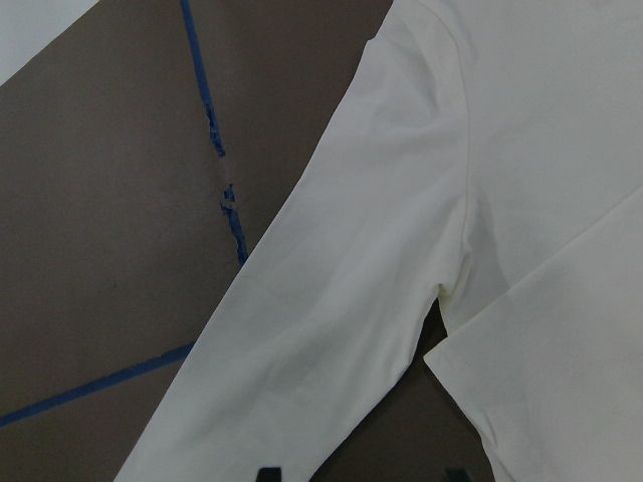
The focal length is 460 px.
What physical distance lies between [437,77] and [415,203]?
0.088m

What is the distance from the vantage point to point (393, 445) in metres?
0.289

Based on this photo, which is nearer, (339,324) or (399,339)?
(399,339)

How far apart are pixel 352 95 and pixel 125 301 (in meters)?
0.272

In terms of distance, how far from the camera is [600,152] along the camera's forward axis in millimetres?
261

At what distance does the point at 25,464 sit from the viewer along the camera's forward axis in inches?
17.84

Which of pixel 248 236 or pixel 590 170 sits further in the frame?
pixel 248 236

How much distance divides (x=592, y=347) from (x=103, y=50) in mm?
526

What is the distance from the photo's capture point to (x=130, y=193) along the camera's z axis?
17.47 inches

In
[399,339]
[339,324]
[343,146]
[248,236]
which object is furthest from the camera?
[248,236]

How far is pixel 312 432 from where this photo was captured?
1.034ft

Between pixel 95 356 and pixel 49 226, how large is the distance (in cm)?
16.1

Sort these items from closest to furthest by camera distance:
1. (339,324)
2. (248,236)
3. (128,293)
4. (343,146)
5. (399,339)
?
(399,339) → (339,324) → (343,146) → (248,236) → (128,293)

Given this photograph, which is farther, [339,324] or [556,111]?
[339,324]

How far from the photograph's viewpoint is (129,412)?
39.9 centimetres

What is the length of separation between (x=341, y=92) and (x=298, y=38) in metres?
0.068

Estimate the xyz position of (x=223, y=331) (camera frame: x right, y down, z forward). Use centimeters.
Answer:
(-7.8, 7.2, 36.3)

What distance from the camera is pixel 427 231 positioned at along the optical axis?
0.299 metres

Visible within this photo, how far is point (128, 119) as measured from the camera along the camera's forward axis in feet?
1.519

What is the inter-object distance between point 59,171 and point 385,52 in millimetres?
376

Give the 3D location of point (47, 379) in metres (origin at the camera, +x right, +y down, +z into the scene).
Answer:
(-0.271, 0.138, 0.457)

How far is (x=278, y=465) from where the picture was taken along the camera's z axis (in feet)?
1.061

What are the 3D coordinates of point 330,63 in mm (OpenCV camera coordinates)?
(6, -136, 360)
